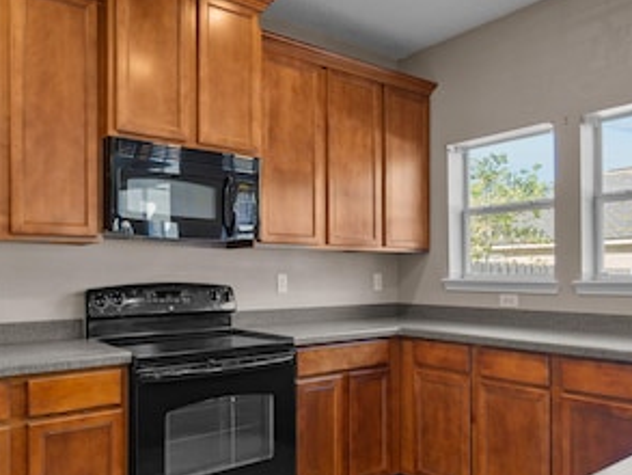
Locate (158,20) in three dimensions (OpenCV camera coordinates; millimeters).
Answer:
(-708, -970, 2824)

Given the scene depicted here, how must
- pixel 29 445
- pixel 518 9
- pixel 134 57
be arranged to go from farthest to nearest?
pixel 518 9 → pixel 134 57 → pixel 29 445

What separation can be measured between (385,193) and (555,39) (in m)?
1.30

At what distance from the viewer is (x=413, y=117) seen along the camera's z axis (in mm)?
4096

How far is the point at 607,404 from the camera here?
2.51 metres

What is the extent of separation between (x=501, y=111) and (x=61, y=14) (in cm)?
245

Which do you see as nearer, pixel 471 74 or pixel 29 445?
pixel 29 445

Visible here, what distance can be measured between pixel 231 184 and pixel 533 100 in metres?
1.82

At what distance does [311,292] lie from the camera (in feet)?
12.7

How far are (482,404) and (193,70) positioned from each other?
7.13 ft

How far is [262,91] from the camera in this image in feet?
10.8

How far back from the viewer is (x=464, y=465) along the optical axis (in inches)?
122

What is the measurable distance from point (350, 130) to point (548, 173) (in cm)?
119

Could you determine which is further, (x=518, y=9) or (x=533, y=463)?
(x=518, y=9)

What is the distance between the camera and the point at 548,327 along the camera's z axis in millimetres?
3361

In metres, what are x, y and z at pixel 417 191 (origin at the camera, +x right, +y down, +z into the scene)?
(0.69, -0.30, 4.11)

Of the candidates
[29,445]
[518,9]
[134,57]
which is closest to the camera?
[29,445]

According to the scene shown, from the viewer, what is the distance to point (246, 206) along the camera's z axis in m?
3.11

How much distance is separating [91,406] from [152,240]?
3.25ft

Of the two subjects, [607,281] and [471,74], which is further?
[471,74]

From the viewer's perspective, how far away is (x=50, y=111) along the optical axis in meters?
2.59

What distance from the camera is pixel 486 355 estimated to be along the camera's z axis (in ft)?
9.88

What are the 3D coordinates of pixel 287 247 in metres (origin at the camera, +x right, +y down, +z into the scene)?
(-0.16, 0.07, 3.61)
